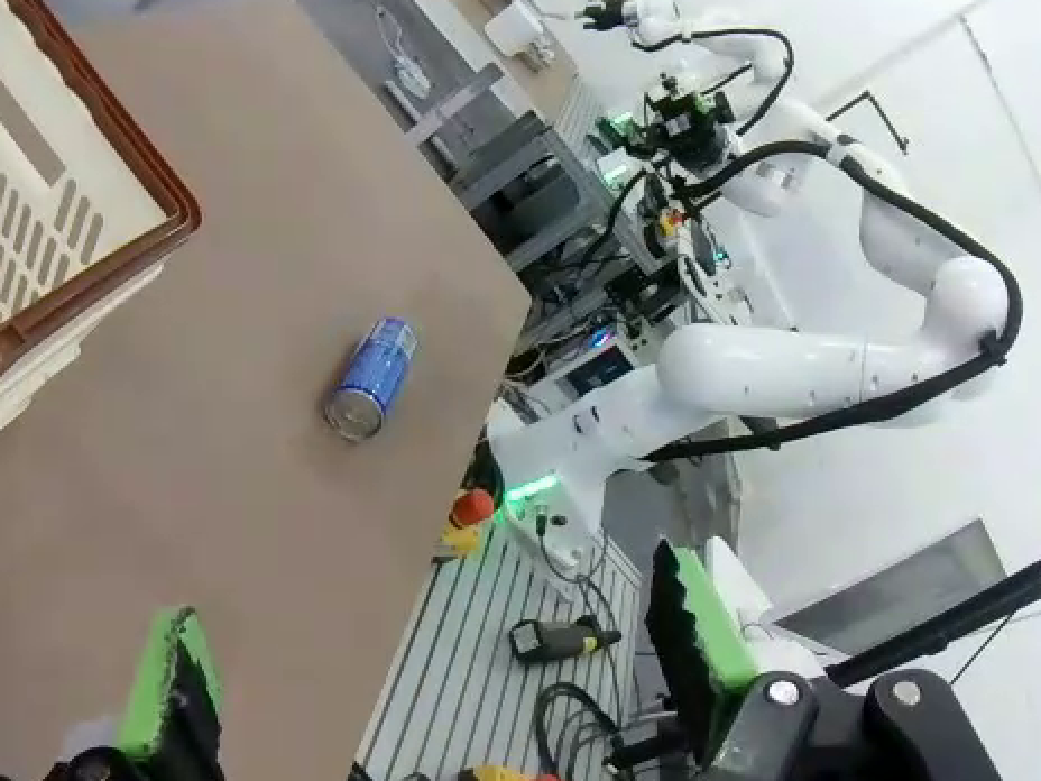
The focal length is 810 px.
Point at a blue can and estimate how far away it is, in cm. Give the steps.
Pixel: (371, 378)
Endpoints: (346, 363), (400, 394)
Apparent span = √((400 - 346)² + (394 - 363)²) = 62 px
True span ≈ 5.6 cm
Depth = focal length · true span / apparent span = 810 · 5.6 / 62 = 73.2 cm
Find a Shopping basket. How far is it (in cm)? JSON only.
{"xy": [102, 185], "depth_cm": 36.7}
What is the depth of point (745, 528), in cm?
378.9
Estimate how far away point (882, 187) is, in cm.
92.5
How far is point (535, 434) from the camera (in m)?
1.110
